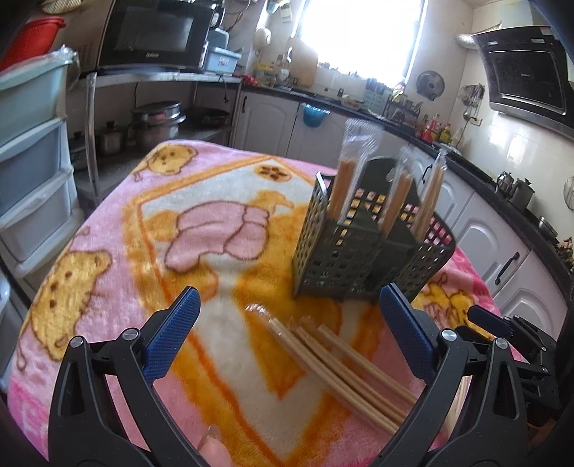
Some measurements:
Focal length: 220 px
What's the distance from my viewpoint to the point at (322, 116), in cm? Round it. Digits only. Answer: 128
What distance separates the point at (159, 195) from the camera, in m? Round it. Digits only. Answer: 0.33
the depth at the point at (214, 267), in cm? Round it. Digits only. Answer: 25
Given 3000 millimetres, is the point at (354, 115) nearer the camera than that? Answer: yes
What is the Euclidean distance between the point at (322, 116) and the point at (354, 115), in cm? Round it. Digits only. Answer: 23
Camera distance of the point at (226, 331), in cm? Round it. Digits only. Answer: 19
